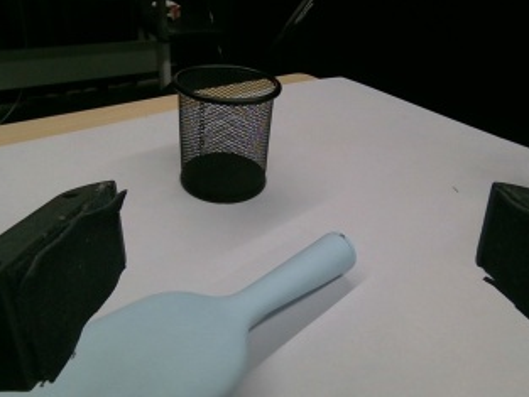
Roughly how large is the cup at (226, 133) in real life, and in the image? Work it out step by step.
Real size ≈ 12.7 cm
Edge pixels: (226, 65), (226, 201)
Size in the image = 201 − 65 = 136 px
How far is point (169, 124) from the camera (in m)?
0.448
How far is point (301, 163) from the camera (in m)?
0.407
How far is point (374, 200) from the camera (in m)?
0.363
